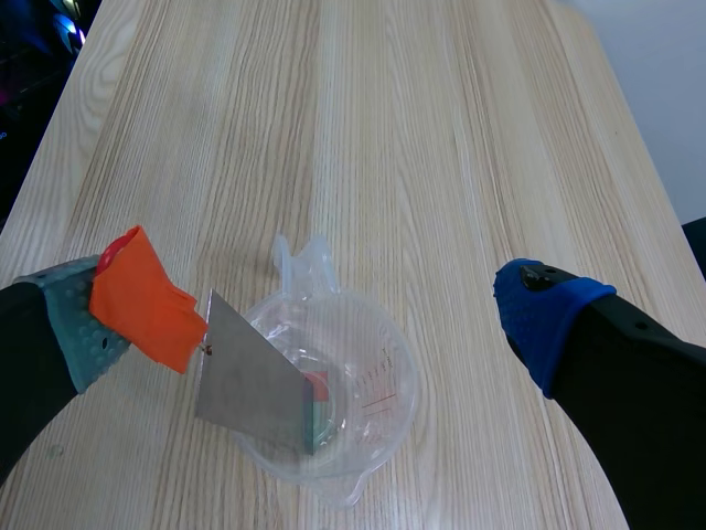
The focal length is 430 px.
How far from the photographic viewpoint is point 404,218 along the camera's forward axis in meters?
0.364

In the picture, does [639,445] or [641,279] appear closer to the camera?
[639,445]

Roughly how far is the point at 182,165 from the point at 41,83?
0.861 metres

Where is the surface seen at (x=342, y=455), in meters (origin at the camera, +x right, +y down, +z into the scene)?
(-0.011, 0.120, 0.267)

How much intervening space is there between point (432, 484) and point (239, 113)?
0.326 meters

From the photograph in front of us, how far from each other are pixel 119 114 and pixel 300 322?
0.227 m

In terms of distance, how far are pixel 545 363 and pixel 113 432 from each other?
0.247m

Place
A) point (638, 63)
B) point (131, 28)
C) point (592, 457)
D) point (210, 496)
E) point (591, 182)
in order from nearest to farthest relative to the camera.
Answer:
point (210, 496) < point (592, 457) < point (131, 28) < point (591, 182) < point (638, 63)

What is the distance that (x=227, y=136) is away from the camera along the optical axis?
36.0 cm

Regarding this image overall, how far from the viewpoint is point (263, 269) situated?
12.29 inches

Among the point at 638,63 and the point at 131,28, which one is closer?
the point at 131,28

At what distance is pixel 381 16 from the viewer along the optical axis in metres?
0.491

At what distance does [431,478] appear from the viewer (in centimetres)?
27.3

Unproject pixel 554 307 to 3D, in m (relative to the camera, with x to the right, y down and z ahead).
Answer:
(0.040, 0.009, 0.088)

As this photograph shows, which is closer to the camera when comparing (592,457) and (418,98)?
(592,457)

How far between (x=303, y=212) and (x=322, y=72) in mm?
169

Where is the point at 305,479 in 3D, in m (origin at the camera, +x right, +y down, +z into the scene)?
(-0.032, 0.129, 0.255)

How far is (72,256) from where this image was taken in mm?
284

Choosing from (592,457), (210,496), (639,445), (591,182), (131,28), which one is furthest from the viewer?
(591,182)

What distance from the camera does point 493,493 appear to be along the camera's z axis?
0.278 meters

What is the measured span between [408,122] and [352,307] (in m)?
0.253

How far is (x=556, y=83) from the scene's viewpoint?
0.512 metres

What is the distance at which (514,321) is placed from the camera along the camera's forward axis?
0.333 ft
